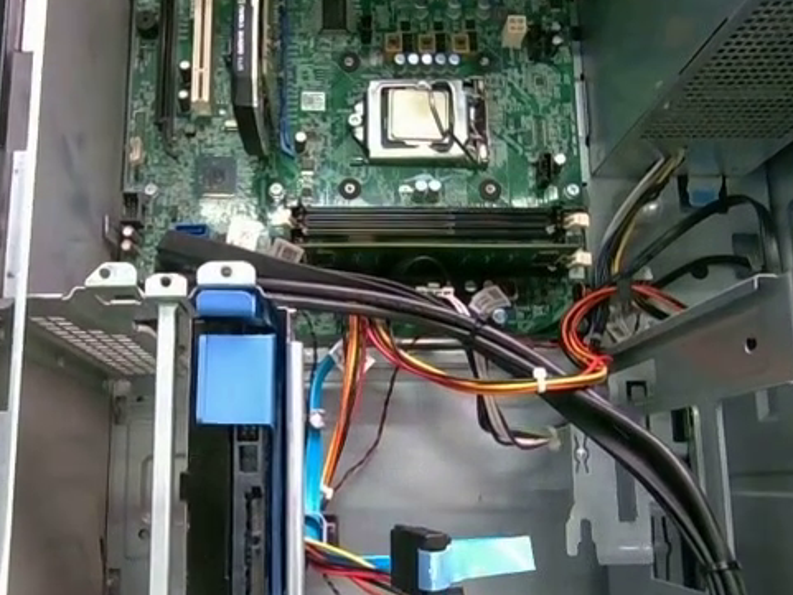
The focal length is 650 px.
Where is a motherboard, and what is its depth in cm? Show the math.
Location: (386, 129)
Endpoints: (128, 136), (579, 159)
Span in pixels = √((579 - 128)² + (159 - 136)²) = 452 px
Physical span ≈ 24.3 cm
Distance from the camera = focal length × physical span / span in pixels = 650 × 24.3 / 452 = 34.9 cm
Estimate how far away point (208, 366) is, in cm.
18.9
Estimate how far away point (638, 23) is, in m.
0.301
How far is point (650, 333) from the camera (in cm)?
26.7
